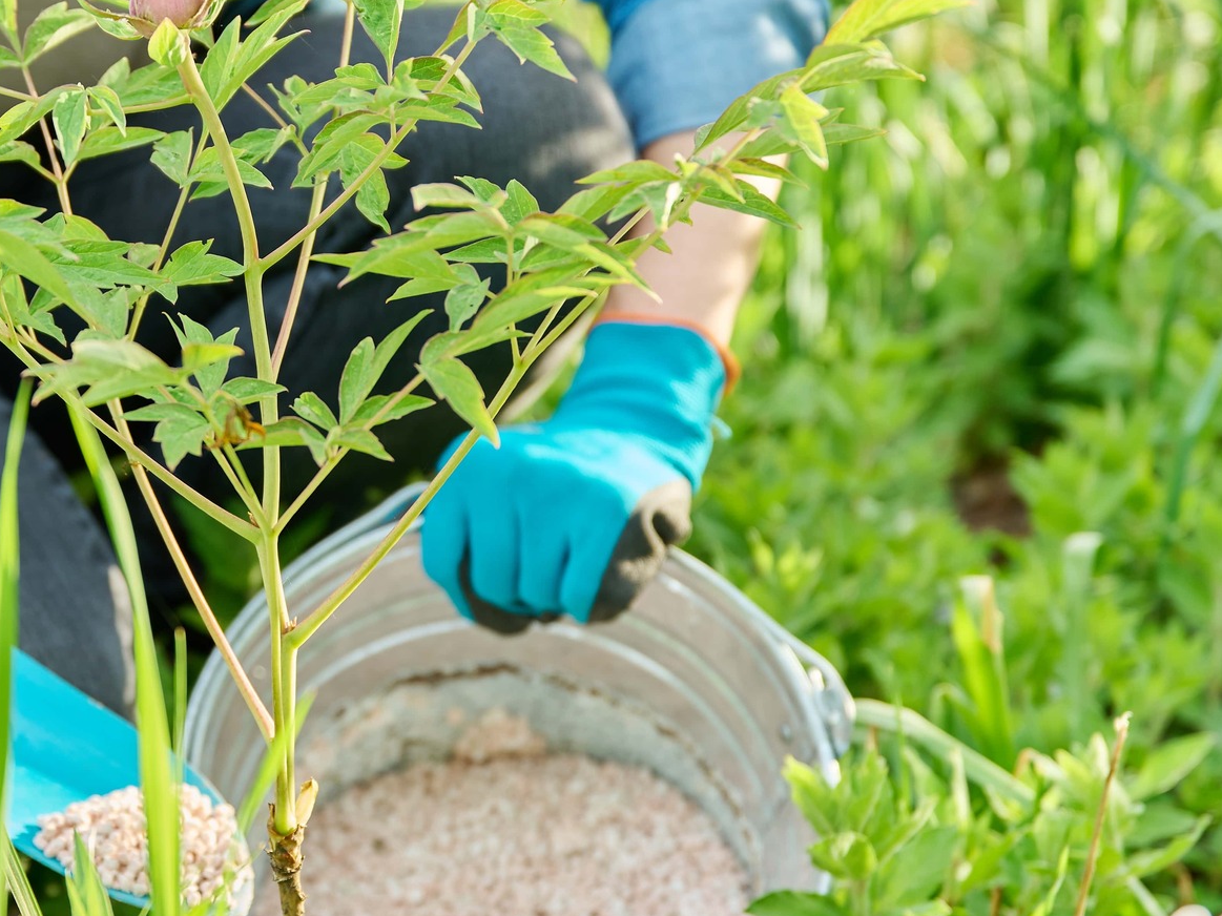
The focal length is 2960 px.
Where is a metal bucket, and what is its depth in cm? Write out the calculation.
Position in the image: (578, 702)
Endpoints: (185, 750), (842, 750)
Size in pixels = 842 − 185 = 657 px
Physical size ≈ 33.3 cm
Distance from the camera = focal length × physical size / size in pixels = 2960 × 33.3 / 657 = 150.0 cm
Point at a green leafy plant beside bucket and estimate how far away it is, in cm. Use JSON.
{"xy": [338, 145], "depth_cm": 97.1}
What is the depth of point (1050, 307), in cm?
185.6
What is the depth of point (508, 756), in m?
1.554
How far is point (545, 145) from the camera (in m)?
1.486
